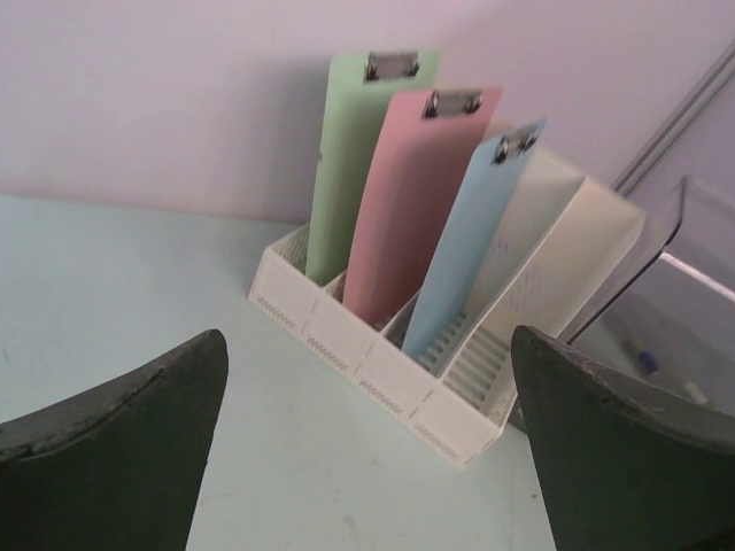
### What's the depth of the surface at <230, 180> in this frame?
a: 1124 mm b: 1895 mm c: 667 mm
c

### how far away is the surface at <279, 307> from the surface at <410, 100>
a: 497 mm b: 155 mm c: 277 mm
c

### Does the surface at <378, 444> appear closer to the camera than the surface at <99, 202> in this picture?
a: No b: Yes
b

### How far back from the lens is the surface at <222, 77>?
a: 563 mm b: 1150 mm
a

